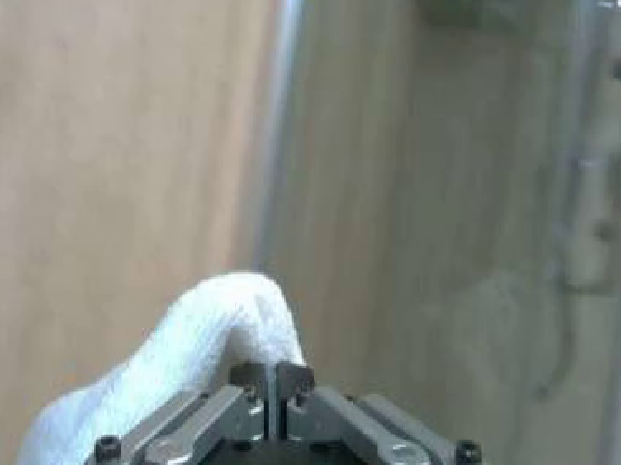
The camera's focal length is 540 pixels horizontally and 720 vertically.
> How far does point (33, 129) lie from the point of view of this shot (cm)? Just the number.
44.7
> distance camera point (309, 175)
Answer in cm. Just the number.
76.6
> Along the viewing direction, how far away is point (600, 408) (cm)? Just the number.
63.3
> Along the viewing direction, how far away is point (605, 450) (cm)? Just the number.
62.9
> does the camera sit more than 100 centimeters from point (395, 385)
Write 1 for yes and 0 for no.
0
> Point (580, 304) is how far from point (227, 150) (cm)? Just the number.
43.7
